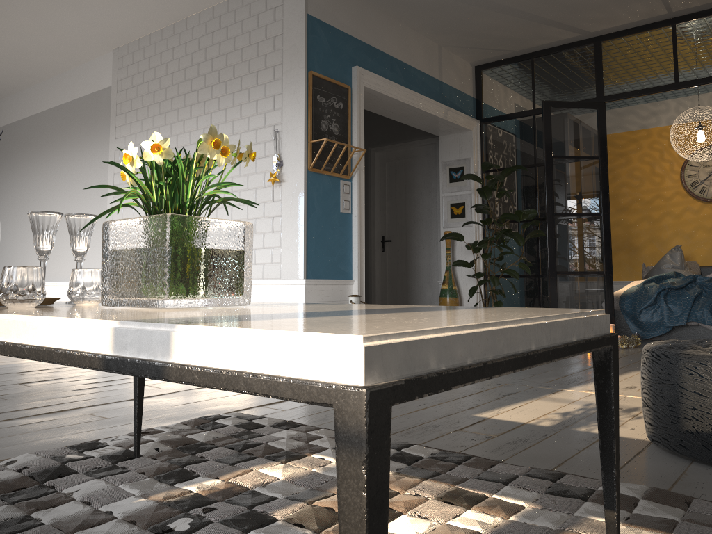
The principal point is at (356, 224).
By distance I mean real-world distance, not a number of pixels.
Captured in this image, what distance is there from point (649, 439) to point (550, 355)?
157cm

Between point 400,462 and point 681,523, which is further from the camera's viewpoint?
point 400,462

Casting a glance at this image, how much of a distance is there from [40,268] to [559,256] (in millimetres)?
5217

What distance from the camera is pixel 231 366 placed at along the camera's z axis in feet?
2.06

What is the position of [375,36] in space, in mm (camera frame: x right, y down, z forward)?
(175, -1661, 5421)

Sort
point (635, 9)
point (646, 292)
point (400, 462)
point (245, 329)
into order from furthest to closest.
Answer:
point (646, 292), point (635, 9), point (400, 462), point (245, 329)

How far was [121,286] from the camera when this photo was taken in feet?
3.88

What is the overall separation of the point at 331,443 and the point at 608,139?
767 centimetres

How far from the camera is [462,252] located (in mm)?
6684

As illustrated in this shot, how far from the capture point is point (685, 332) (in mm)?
5869

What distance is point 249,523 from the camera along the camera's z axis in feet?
4.52

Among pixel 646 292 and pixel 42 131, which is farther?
pixel 42 131

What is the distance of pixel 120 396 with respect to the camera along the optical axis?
10.1 ft

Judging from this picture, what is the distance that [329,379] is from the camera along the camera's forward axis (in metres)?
0.55

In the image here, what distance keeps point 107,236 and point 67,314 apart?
312 millimetres

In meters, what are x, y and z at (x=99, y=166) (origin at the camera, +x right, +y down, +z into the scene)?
(-2.68, -0.61, 6.43)

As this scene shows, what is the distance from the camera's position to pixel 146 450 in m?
1.97

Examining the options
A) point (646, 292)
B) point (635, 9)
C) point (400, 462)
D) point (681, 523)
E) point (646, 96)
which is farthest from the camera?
point (646, 96)

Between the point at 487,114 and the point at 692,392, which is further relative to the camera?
the point at 487,114

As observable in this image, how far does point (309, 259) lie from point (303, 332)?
3.99 metres

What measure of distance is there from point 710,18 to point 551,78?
58.2 inches

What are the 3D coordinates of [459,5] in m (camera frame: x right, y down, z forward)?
(0.92, -1.93, 5.42)

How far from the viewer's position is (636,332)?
6087 millimetres
